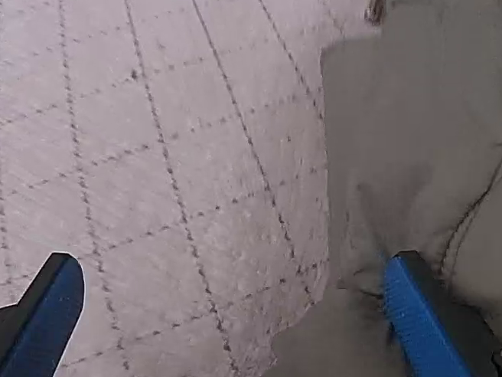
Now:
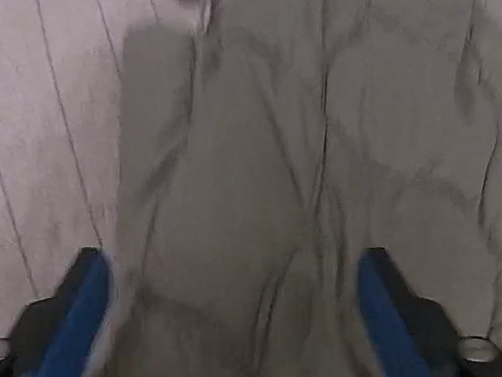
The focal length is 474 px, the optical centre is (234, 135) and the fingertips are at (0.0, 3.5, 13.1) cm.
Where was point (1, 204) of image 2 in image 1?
[193, 270]
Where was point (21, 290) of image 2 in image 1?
[217, 362]
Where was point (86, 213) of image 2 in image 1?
[294, 273]
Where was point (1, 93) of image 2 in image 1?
[186, 154]
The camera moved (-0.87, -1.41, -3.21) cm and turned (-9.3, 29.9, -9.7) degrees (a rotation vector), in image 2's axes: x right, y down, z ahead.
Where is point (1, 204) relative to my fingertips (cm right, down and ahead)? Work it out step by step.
Match in image 1: (193, 270)
Lens distortion: too large to triangulate
Depth by eye ≈ 17.1 cm
Right of the camera ≈ -9.3 cm
Down from the camera ≈ 2.7 cm
From the fingertips = (right, down, depth) − fingertips = (-9.3, 2.7, 17.1) − (0.0, 3.5, 13.1) = (-9.3, -0.8, 4.0) cm
Would closing now pinch that exact spot? no
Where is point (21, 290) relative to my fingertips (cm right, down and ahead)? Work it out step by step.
Match in image 1: (217, 362)
Lens distortion: too large to triangulate
Depth by eye ≈ 16.4 cm
Right of the camera ≈ -8.3 cm
Down from the camera ≈ 6.0 cm
From the fingertips = (right, down, depth) − fingertips = (-8.3, 6.0, 16.4) − (0.0, 3.5, 13.1) = (-8.3, 2.5, 3.3) cm
Would closing now pinch that exact spot? no
